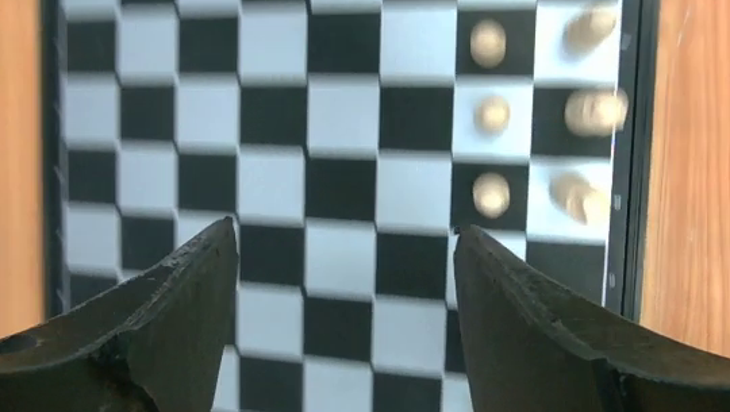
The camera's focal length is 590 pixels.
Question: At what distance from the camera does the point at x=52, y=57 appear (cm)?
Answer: I'd estimate 31.5cm.

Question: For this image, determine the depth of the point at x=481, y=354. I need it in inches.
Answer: Its depth is about 4.8in.

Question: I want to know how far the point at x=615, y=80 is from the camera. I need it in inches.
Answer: It's 10.1in away.

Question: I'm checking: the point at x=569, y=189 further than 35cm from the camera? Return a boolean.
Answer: false

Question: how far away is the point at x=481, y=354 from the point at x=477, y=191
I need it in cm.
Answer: Around 15.8cm.

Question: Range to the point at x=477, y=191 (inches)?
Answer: The point at x=477, y=191 sits about 10.7in away.

